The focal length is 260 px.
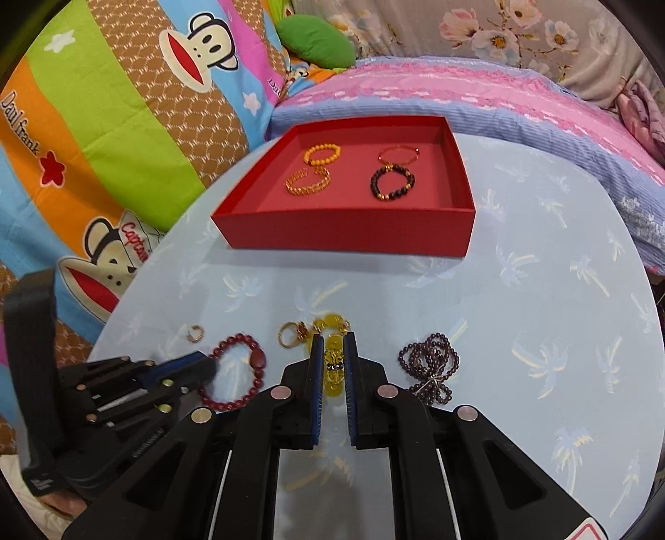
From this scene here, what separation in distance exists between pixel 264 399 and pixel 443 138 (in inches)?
14.91

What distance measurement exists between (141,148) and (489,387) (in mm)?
519

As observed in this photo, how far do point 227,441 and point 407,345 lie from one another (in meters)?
0.135

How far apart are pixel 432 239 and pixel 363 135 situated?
25.3cm

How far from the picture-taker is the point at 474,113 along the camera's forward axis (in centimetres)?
34.3

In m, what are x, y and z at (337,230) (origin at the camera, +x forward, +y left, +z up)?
(0.210, -0.003, 0.041)

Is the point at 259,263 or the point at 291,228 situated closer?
the point at 291,228

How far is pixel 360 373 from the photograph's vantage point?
91 mm

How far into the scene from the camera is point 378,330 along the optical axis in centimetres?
18.2

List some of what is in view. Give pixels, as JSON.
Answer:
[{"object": "dark purple bead strand", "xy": [430, 366]}, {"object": "yellow bead bracelet", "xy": [333, 324]}]

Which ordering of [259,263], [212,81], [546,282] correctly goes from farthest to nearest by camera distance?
1. [212,81]
2. [259,263]
3. [546,282]

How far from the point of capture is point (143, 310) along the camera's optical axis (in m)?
0.252

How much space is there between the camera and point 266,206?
0.310m

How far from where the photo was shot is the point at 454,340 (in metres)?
0.163

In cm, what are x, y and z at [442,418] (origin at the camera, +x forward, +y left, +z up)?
(6.8, -3.5, -4.4)

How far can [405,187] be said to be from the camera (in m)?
0.265

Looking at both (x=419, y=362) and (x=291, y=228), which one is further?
(x=291, y=228)

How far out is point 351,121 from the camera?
13.44 inches
